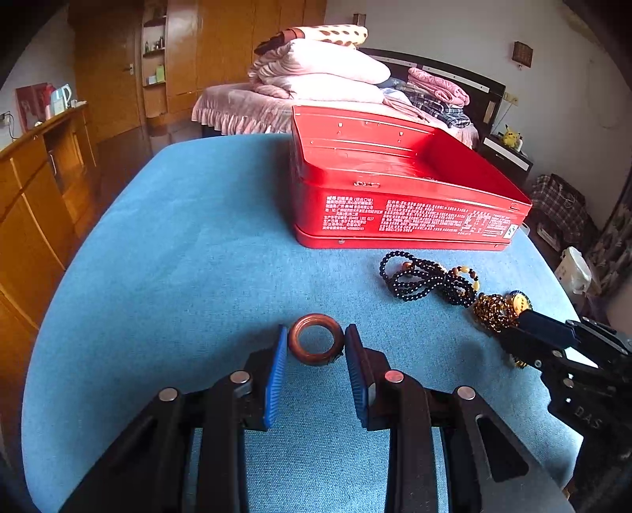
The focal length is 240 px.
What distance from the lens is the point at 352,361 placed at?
0.10 meters

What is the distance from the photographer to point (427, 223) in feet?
0.59

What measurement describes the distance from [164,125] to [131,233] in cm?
327.3

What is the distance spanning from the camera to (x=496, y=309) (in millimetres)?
148

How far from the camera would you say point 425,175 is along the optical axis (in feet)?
1.06

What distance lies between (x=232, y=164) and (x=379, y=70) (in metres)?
1.25

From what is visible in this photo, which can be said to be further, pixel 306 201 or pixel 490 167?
pixel 490 167

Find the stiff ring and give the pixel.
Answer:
[316,345]

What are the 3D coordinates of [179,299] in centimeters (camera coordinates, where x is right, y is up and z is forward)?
(-9.2, -2.1, 14.4)

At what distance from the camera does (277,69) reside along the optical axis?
841 mm

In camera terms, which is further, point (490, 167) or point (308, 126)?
point (308, 126)

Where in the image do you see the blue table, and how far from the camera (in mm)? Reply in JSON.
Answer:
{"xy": [166, 251], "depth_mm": 171}

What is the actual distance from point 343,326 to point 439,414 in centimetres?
8.7

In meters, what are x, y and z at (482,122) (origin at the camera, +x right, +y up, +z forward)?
(1.584, 1.396, 1.592)

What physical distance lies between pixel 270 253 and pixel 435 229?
137 millimetres

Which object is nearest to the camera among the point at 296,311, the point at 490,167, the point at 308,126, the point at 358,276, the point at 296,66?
the point at 296,311

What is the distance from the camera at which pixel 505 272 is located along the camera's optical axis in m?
0.20

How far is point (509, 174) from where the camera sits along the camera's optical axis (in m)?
1.42

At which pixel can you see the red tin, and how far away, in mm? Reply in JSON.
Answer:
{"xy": [395, 212], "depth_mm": 169}

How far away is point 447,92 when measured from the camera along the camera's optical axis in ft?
3.74
